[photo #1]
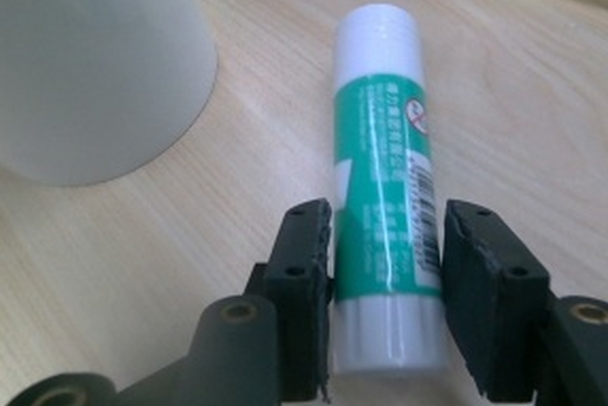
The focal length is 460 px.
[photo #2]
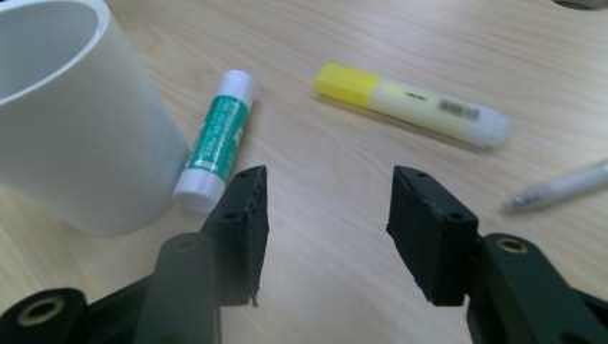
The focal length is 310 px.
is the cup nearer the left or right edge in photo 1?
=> Left.
